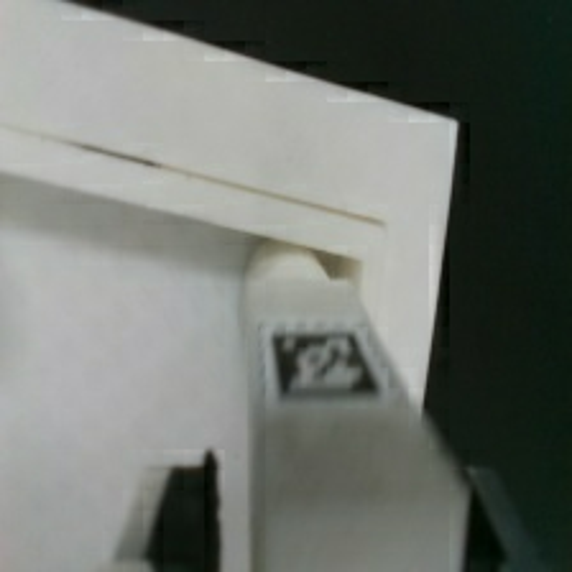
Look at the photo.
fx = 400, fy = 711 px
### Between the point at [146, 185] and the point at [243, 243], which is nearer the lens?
point at [146, 185]

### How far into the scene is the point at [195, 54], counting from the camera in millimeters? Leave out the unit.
110

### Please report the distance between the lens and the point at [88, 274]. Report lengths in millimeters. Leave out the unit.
139

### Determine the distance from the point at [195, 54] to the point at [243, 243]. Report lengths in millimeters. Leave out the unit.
45

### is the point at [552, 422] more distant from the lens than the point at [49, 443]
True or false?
True.

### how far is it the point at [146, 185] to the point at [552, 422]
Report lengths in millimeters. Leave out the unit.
176

